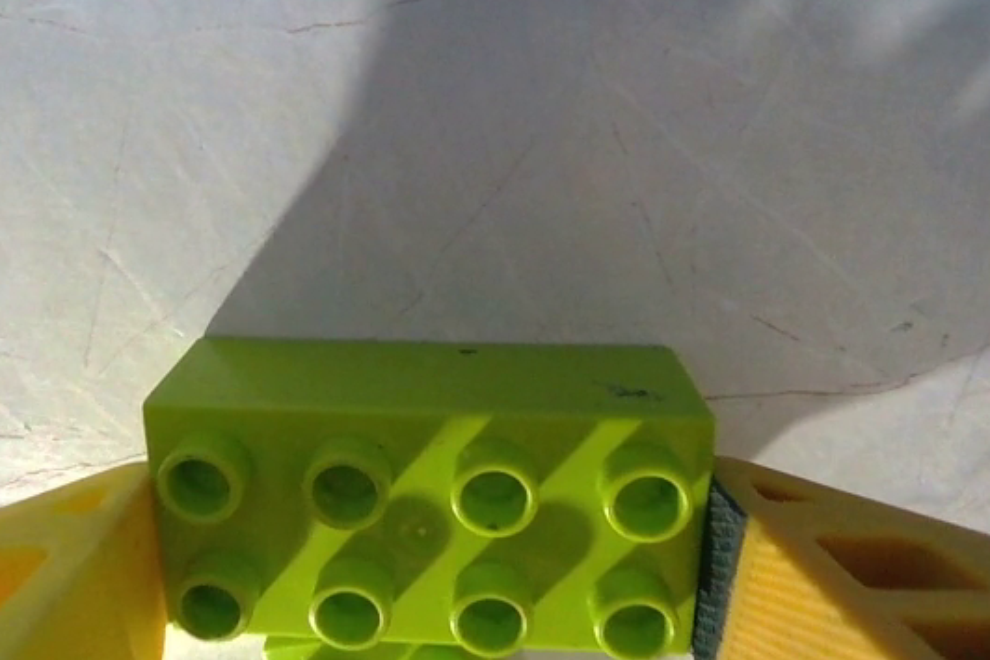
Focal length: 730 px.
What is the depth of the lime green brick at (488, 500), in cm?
7.9
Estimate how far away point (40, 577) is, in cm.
6.4
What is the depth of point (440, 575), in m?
0.085
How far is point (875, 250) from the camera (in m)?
0.091
